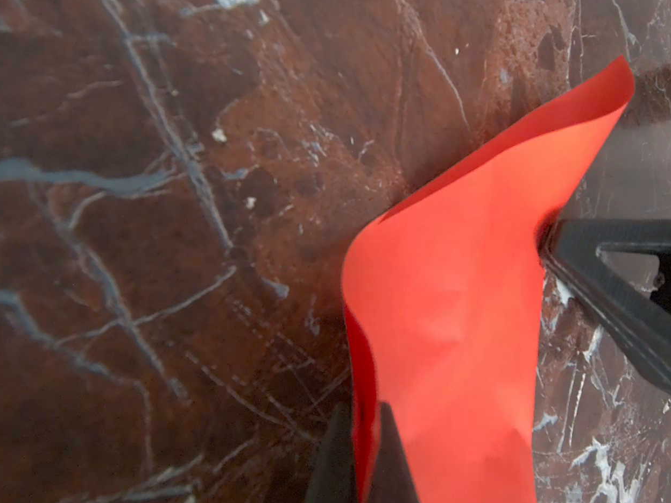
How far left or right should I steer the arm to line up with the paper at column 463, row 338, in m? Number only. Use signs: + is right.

+0.033

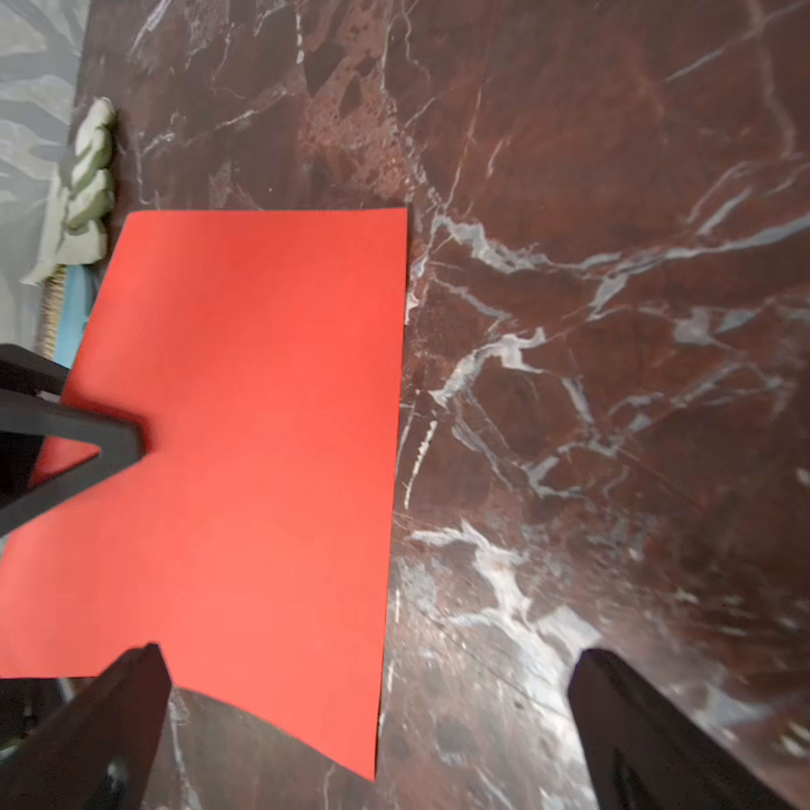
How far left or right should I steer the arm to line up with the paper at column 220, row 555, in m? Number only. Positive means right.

-0.064

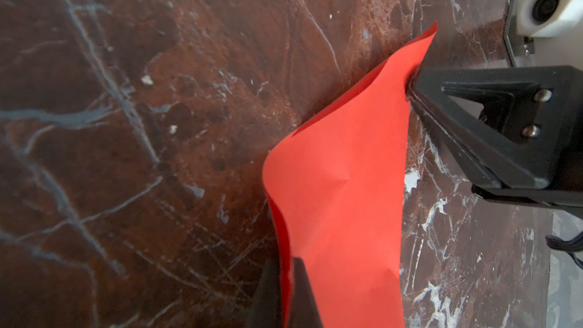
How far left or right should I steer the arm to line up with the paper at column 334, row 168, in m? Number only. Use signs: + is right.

+0.023

